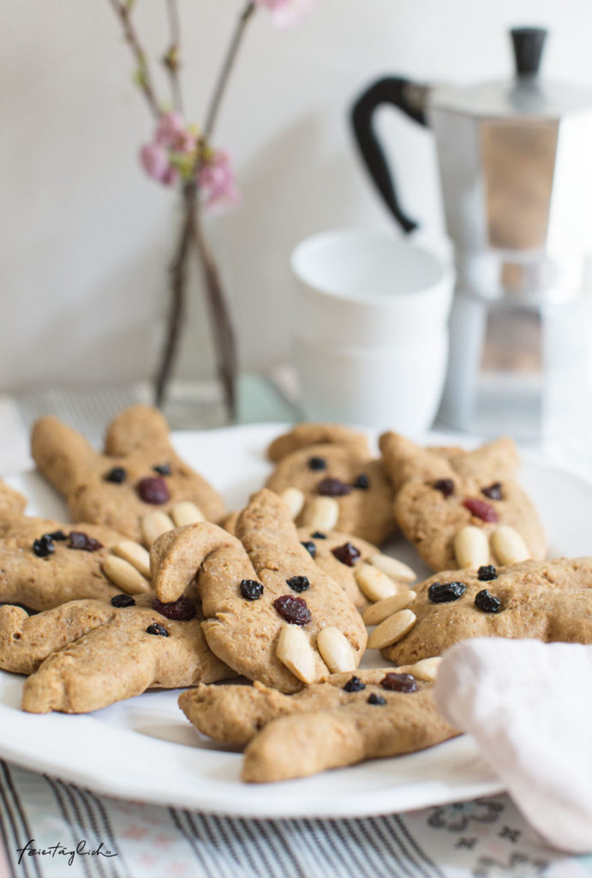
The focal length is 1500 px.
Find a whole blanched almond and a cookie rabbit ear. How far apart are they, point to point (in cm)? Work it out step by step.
Whole blanched almond: pixel (296, 653), depth ~ 52.0 cm
Cookie rabbit ear: pixel (318, 439), depth ~ 67.8 cm
Gap across the image ~ 7.5 cm
Depth gap = 67.8 - 52.0 = 15.8 cm
Straight-line distance = sqrt(gap across the image**2 + depth gap**2) = sqrt(7.5**2 + 15.8**2) = 17.5 cm
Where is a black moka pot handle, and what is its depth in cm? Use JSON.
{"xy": [372, 143], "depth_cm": 76.8}
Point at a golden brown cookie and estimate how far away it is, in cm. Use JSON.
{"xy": [321, 720], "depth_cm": 48.7}
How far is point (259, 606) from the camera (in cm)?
53.2
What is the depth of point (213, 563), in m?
0.54
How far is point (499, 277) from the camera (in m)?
0.76
